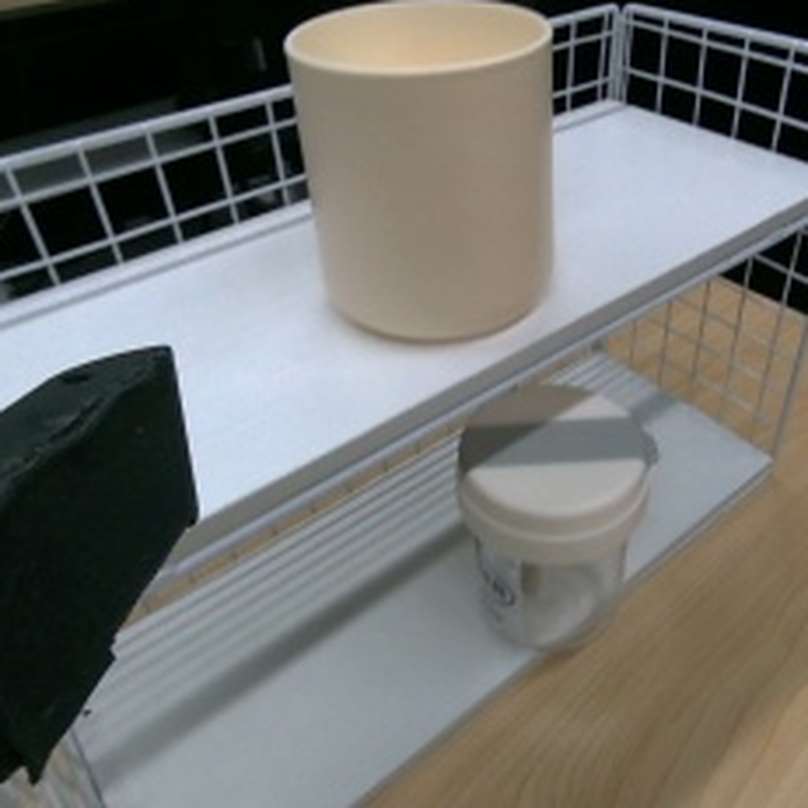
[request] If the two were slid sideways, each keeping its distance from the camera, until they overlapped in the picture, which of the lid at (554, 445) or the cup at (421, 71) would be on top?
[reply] the cup
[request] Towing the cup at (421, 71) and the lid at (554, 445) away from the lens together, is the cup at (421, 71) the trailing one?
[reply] yes
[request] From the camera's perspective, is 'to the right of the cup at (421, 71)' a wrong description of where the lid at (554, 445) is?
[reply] no
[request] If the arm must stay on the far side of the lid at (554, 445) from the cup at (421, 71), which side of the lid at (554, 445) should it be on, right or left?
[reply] right
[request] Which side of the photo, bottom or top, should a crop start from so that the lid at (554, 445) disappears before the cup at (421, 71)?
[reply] bottom
